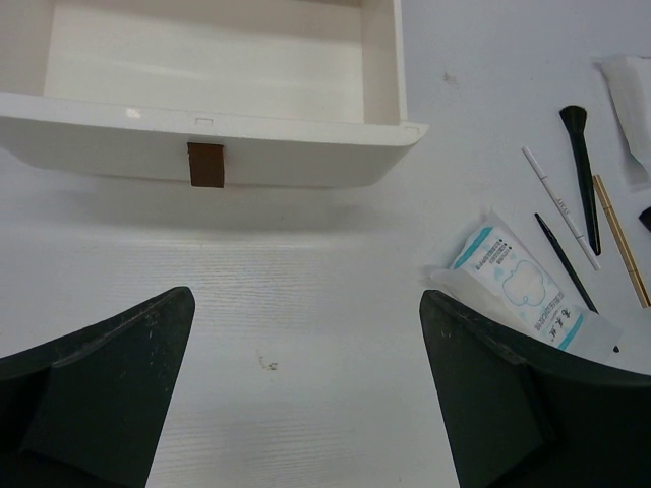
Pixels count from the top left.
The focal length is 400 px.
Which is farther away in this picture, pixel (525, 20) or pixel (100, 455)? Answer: Between pixel (525, 20) and pixel (100, 455), the one lying at greater depth is pixel (525, 20).
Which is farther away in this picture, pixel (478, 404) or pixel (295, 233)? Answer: Between pixel (478, 404) and pixel (295, 233), the one lying at greater depth is pixel (295, 233).
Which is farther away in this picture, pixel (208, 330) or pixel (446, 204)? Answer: Between pixel (208, 330) and pixel (446, 204), the one lying at greater depth is pixel (446, 204).
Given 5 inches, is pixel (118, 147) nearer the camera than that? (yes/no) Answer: No.
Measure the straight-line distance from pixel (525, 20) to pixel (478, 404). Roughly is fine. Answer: Taking depth into account, pixel (525, 20) and pixel (478, 404) are 21 inches apart.
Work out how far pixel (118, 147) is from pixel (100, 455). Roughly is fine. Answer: The straight-line distance between pixel (118, 147) and pixel (100, 455) is 8 inches.
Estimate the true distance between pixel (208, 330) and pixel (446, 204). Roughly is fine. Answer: The segment joining pixel (208, 330) and pixel (446, 204) has a length of 10 inches.
